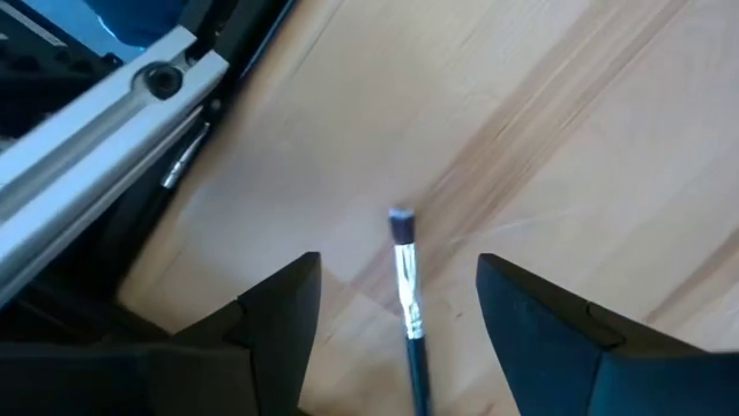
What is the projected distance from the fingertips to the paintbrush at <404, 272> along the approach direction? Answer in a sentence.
To be level with the paintbrush at <404, 272>, the gripper must still advance 2.8 centimeters.
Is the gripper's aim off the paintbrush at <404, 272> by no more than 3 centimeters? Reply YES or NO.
YES
